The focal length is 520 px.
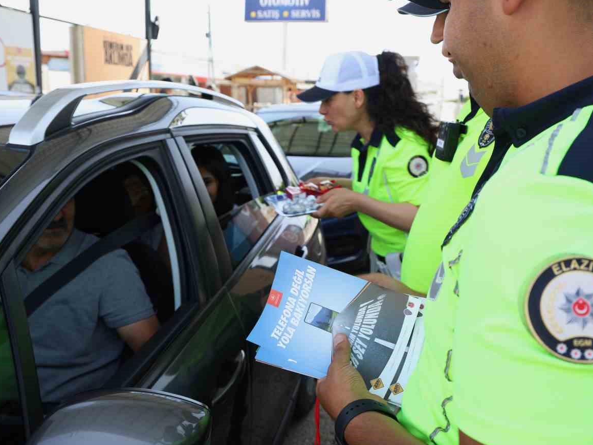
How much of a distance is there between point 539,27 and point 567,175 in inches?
10.2

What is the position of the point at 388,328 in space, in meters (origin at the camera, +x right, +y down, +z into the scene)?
(0.22, 0.25, 1.23)

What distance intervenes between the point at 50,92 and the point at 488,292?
113cm

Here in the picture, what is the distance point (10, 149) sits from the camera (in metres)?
1.12

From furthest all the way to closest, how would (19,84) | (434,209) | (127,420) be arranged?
(19,84) → (434,209) → (127,420)

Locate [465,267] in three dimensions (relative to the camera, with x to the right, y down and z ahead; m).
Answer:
(0.22, 0.06, 0.68)

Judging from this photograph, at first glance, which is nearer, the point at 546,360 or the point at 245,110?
the point at 546,360

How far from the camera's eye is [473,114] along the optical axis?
188cm

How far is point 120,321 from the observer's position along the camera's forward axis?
5.15 ft

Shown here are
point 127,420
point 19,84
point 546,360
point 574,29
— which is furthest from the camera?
point 19,84

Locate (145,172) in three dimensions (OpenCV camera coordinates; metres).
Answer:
(-0.50, -0.16, 1.69)

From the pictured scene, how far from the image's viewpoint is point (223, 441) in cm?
146

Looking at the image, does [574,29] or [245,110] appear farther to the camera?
[245,110]

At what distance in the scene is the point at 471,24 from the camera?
81 centimetres

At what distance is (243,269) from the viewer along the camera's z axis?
189 centimetres

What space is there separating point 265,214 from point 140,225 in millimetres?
740

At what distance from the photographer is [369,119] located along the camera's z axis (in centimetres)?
268

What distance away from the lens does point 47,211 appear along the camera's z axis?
1.07 m

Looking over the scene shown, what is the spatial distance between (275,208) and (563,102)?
1.83 meters

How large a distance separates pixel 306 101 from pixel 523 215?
239 centimetres

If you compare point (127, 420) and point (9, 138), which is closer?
point (127, 420)

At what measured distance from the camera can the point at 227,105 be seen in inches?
93.7

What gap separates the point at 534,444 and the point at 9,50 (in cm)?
552
